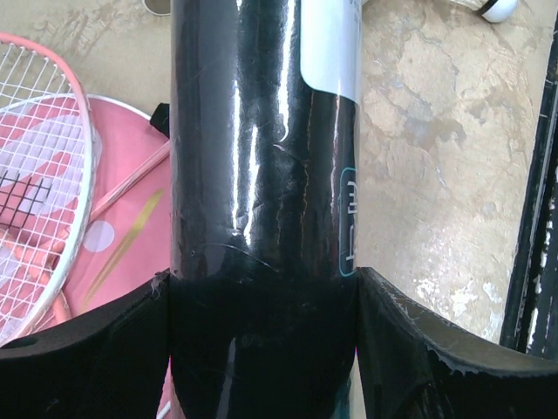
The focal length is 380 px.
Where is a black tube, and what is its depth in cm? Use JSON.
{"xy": [265, 131], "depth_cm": 10.3}
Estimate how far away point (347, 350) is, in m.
0.117
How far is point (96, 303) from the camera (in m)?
0.225
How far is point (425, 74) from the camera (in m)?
0.300
